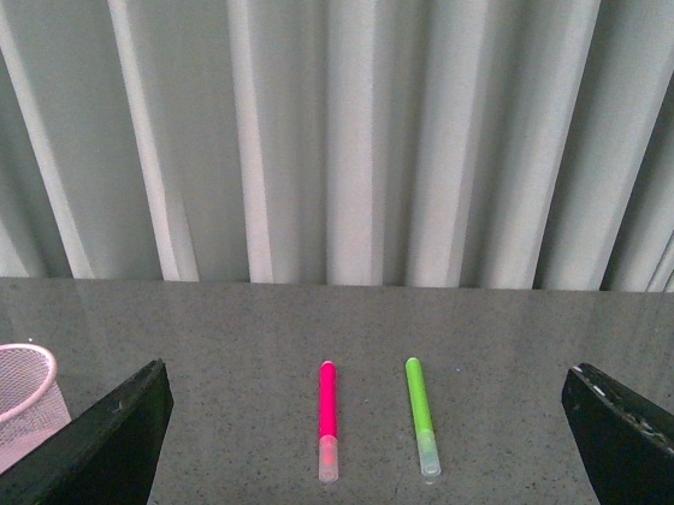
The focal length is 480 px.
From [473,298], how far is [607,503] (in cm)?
55.4

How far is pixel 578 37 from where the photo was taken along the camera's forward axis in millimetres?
491

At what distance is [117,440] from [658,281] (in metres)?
0.734

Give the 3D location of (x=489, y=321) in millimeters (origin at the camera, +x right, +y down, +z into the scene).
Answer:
(183, 84, 582)

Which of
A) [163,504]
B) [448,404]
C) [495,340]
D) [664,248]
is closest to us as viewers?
[163,504]

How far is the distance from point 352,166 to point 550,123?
0.224m

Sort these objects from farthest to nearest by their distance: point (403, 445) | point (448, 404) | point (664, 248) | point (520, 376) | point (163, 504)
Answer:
point (664, 248) → point (520, 376) → point (448, 404) → point (403, 445) → point (163, 504)

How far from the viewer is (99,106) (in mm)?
575

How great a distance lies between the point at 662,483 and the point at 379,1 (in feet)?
1.661

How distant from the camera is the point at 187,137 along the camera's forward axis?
1.905ft

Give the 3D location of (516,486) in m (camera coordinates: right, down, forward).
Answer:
(0.142, 0.186, 0.376)

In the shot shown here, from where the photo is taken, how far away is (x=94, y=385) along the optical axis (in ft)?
1.548

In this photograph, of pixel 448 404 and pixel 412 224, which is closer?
pixel 448 404

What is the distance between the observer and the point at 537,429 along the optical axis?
1.404ft

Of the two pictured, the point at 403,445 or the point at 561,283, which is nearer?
the point at 403,445

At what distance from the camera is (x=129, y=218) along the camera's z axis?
659 mm

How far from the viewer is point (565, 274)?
64.8 cm

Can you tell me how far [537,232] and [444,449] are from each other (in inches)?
12.71

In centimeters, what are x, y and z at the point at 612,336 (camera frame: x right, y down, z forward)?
(31.8, 9.7, 55.9)

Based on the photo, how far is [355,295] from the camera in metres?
0.630

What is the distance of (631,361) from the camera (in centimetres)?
51.9

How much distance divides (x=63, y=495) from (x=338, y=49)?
52.7 centimetres

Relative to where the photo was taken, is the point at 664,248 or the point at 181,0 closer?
the point at 181,0
